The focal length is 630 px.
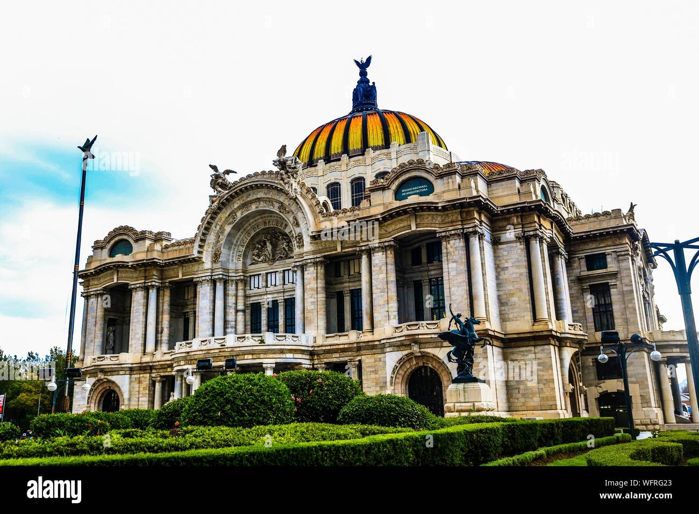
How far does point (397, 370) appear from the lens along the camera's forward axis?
121 ft

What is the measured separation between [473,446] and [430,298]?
79.1 ft

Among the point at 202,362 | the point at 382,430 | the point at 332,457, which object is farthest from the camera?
the point at 202,362

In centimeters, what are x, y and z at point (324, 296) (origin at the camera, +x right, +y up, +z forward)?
(-166, -263, 4200)

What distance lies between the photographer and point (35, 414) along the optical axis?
64938mm

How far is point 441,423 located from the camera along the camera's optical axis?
21000 mm

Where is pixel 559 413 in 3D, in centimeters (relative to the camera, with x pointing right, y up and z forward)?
(1193, -888, 3588)

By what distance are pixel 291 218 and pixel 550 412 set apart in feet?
69.1

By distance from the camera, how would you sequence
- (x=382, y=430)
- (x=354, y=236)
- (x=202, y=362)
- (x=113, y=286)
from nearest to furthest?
(x=382, y=430)
(x=202, y=362)
(x=354, y=236)
(x=113, y=286)

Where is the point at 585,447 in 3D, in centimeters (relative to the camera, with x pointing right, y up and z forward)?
(842, -677, 2248)

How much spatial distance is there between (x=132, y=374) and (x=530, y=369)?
28.6 m

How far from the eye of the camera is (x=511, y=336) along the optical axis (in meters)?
37.9

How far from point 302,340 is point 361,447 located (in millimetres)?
27884

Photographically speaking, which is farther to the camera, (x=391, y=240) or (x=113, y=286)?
(x=113, y=286)

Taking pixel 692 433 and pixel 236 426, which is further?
pixel 692 433

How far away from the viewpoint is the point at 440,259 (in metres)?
40.7

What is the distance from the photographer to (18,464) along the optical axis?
10289 millimetres

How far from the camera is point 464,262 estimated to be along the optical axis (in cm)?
3722

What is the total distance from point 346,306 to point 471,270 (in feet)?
31.9

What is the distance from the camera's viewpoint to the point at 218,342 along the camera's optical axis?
39.8 meters

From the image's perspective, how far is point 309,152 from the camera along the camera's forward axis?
188ft

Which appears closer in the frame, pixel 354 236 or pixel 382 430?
pixel 382 430

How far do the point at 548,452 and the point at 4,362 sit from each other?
187 ft
